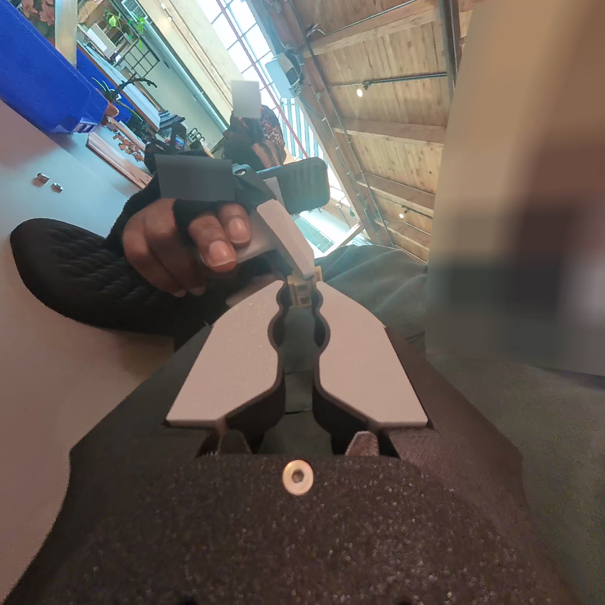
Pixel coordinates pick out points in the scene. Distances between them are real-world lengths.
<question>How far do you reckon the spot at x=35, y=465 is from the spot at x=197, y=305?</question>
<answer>0.214 meters</answer>
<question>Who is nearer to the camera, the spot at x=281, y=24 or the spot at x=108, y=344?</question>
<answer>the spot at x=108, y=344</answer>
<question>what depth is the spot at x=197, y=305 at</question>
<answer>0.323 meters</answer>
